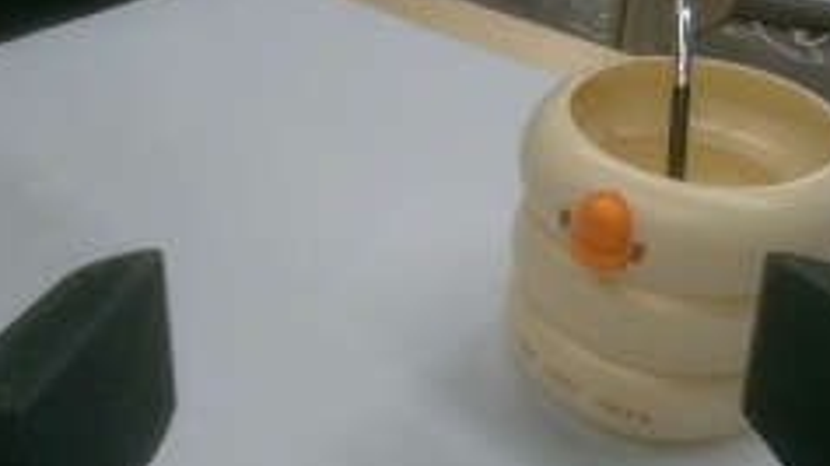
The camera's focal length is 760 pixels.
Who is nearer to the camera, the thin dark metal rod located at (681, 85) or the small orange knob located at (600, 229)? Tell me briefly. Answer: Looks like the small orange knob.
